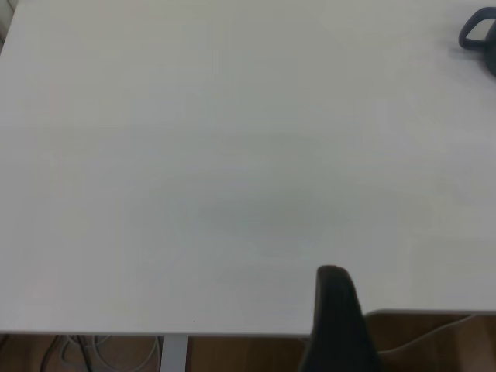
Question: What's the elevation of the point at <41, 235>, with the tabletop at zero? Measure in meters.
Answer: 0.000 metres

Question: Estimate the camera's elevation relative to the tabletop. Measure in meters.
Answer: 0.460 metres

